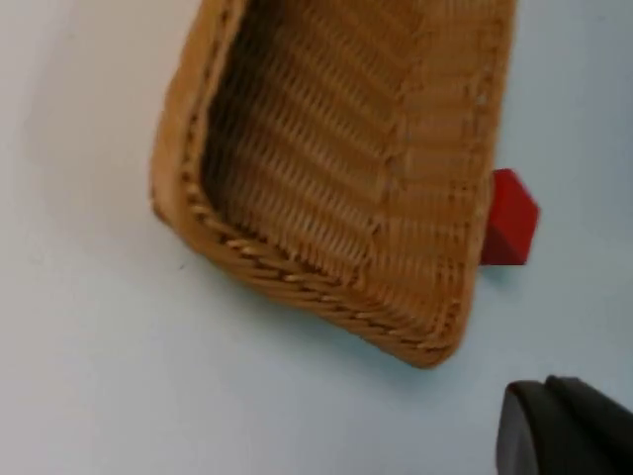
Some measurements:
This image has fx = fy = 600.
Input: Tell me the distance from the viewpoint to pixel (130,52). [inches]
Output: The camera is 11.0 inches from pixel (130,52).
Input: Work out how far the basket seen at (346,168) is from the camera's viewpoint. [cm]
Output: 36.4 centimeters, roughly.
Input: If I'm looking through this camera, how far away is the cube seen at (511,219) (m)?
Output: The depth is 0.416 meters.
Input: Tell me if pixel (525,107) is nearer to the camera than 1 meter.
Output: Yes
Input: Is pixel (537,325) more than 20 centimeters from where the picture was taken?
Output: Yes
